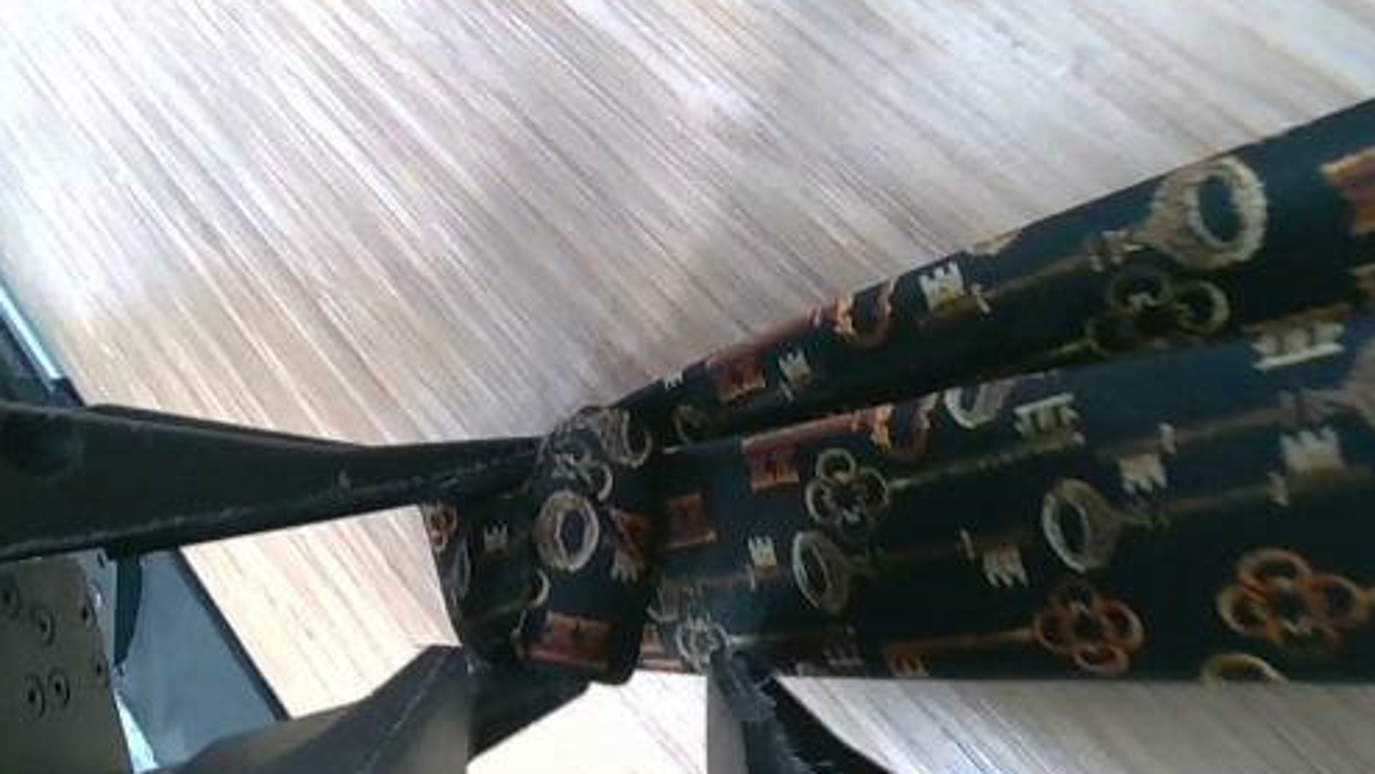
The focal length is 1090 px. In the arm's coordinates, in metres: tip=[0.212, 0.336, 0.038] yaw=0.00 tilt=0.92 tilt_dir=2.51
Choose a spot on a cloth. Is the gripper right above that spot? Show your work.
Cloth: pixel (1159, 432)
Spot straight below the gripper: (665, 636)
Error right in the image ≈ 0.063 m
Error up in the image ≈ 0.045 m
Image right, in the arm's axes = (cos(yaw), sin(yaw)) = (cos(0.00), sin(0.00)) = (1.000, 0.000)
Image up, in the arm's axes = (-sin(yaw), cos(yaw)) = (0.000, 1.000)
Move = error right × image right + error up × image up = 0.063 × (1.000, 0.000) + 0.045 × (0.000, 1.000) = (0.063, 0.045) m
Target = tip + move = (0.212, 0.336) + (0.063, 0.045) = (0.275, 0.381) m
Distance to move = √(0.063² + 0.045²) = 0.077 m
Lined up (within 0.02 m)? 0.077 ≥ 0.02, so no
